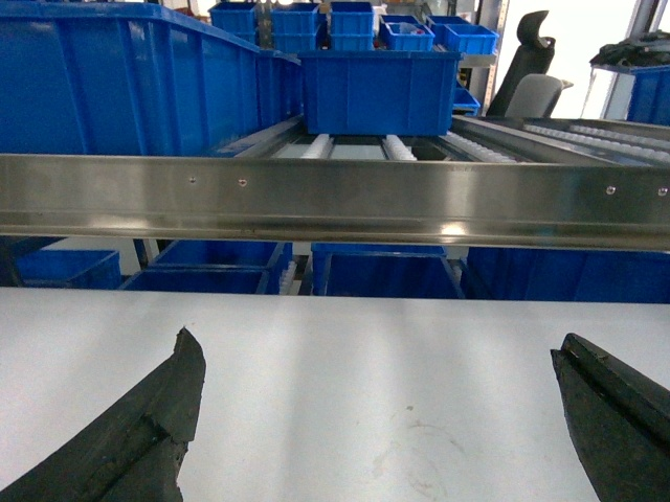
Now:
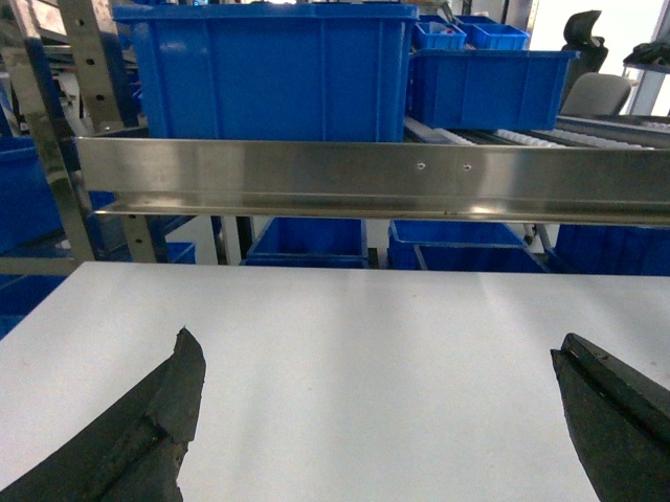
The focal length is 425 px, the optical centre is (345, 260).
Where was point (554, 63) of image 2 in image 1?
[440, 64]
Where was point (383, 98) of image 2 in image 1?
[144, 106]
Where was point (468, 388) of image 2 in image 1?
hidden
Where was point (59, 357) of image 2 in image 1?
out of view
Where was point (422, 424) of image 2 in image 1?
hidden
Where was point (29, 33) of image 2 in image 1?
out of view
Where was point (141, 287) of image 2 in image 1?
out of view
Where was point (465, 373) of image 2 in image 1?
hidden
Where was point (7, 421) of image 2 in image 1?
out of view
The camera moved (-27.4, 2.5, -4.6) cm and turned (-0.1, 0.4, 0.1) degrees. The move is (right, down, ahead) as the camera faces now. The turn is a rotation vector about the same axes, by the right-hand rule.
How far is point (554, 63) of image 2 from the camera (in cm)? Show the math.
In image 1: (440, 64)
Lens distortion: small
Corrected for the turn = (440, 64) rotated by (0.1, -0.4, -0.1) degrees = (437, 63)
Parallax in x = 437 - 554 = -117 px
Pixels from centre = 437 - 345 = 92 px
Depth = (focal length * move right - pixels from centre * move ahead) / parallax = (425 * (-27.4) - 92 * (-4.6)) / (-117) = (-11645 - (-423.2)) / (-117) = -11221.8 / (-117) = 95.9 cm
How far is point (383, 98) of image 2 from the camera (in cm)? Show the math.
In image 1: (144, 106)
Lens distortion: small
Corrected for the turn = (144, 106) rotated by (0.1, -0.4, -0.1) degrees = (140, 105)
Parallax in x = 140 - 383 = -243 px
Pixels from centre = 140 - 345 = -205 px
Depth = (focal length * move right - pixels from centre * move ahead) / parallax = (425 * (-27.4) - (-205) * (-4.6)) / (-243) = (-11645 - 943) / (-243) = -12588 / (-243) = 51.8 cm
